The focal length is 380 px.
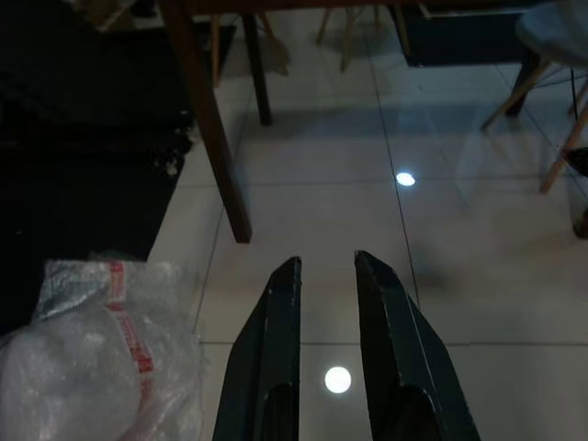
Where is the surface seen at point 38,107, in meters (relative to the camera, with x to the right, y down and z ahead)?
(-0.927, -0.389, 1.318)

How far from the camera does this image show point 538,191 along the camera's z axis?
3.760 feet

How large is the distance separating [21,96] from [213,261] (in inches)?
36.93

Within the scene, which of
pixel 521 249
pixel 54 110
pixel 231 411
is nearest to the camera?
pixel 231 411

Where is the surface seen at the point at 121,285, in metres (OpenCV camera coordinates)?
(-0.462, 0.178, 0.970)

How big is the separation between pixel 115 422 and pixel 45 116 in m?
1.16

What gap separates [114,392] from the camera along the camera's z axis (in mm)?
666

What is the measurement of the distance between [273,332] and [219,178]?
0.86m

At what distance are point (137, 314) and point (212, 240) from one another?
1.112ft

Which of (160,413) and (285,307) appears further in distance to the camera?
(160,413)

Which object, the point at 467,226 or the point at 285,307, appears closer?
the point at 285,307

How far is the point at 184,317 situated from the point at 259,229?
33.5 centimetres

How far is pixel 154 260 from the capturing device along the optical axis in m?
1.05

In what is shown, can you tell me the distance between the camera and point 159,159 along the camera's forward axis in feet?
4.23

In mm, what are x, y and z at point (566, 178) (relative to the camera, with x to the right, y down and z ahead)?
(850, -122, 1176)

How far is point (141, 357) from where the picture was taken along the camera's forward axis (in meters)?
0.75

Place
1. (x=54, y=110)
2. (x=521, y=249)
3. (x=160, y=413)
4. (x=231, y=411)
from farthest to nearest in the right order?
(x=54, y=110)
(x=521, y=249)
(x=160, y=413)
(x=231, y=411)

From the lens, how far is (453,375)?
7.0 cm

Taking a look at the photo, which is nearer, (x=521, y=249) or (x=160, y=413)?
(x=160, y=413)

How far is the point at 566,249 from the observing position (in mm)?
986

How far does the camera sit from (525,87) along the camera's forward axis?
1220 millimetres

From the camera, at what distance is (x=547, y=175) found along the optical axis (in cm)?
119.3

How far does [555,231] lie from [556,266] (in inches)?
5.18
